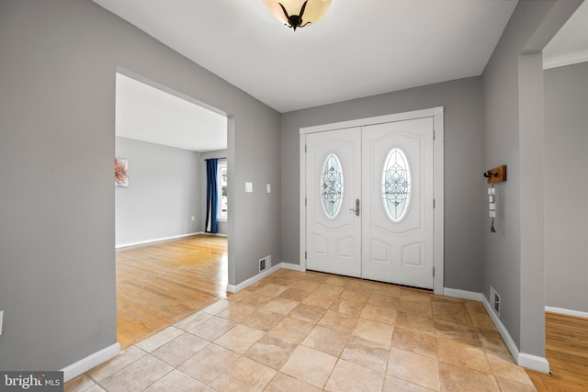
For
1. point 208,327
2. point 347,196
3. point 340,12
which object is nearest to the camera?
point 340,12

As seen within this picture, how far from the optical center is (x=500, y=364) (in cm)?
164

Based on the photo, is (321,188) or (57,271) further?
(321,188)

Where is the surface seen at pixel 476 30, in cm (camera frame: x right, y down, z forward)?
(151, -137, 192)

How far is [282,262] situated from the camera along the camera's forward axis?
3859 millimetres

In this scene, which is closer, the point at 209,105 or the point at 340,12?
the point at 340,12

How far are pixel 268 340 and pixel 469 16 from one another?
3.00 metres

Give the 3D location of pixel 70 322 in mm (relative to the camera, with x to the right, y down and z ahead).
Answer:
(-1471, 834, 1524)

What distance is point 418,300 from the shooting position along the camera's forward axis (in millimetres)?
2654

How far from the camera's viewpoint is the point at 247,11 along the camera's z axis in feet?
5.63

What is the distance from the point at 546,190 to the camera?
232 cm

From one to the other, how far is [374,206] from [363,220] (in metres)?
0.26

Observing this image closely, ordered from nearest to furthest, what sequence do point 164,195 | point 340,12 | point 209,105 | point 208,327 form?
1. point 340,12
2. point 208,327
3. point 209,105
4. point 164,195

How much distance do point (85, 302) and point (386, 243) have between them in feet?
10.1

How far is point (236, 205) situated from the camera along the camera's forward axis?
2.94 m

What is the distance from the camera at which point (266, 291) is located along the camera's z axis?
291cm

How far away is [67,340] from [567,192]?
4.31 m

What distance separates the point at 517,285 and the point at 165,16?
328 cm

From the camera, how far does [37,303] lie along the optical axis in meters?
1.39

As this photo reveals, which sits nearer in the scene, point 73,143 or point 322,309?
point 73,143

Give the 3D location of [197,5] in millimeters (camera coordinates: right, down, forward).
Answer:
(-699, -1372, 1672)

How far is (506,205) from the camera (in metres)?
1.87

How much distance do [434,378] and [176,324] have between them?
212cm
